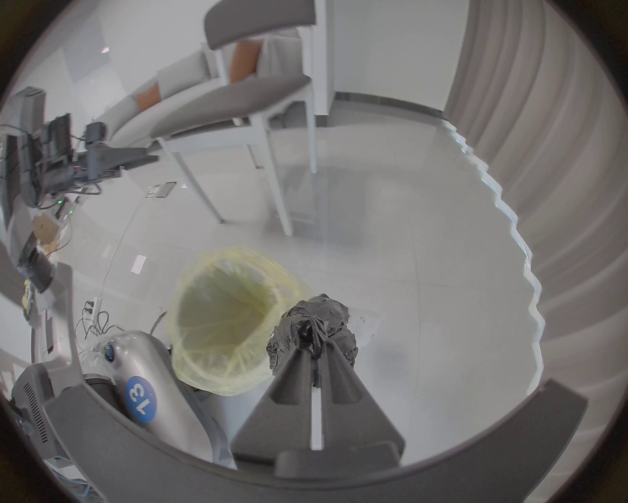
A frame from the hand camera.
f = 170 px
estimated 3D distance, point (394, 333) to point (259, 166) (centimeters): 98.8
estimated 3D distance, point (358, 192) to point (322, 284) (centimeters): 44.9
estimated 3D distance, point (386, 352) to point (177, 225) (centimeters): 101.5
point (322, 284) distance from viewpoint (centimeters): 53.7
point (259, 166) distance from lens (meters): 0.853
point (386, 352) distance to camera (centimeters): 43.1
